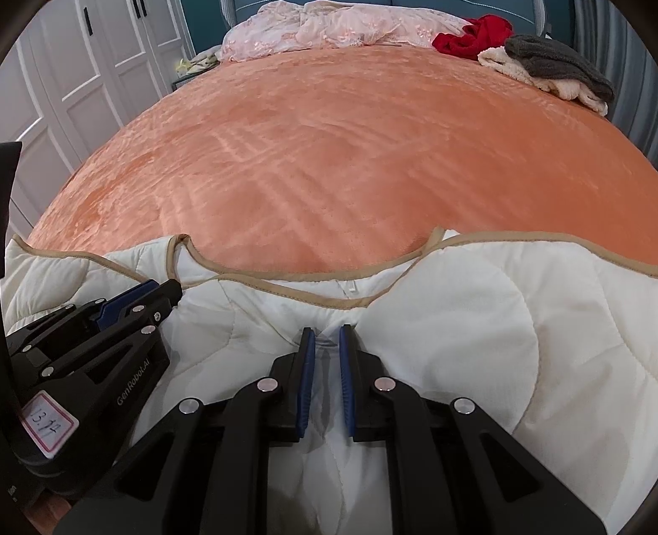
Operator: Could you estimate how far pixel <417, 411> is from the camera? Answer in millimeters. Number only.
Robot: 61
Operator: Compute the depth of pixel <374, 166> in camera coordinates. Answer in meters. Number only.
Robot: 0.19
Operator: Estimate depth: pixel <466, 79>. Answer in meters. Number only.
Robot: 0.38
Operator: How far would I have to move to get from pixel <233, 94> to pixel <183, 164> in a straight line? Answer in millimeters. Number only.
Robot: 285
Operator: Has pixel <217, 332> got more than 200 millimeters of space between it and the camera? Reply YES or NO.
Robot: NO
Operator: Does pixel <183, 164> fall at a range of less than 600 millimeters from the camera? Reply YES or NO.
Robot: YES
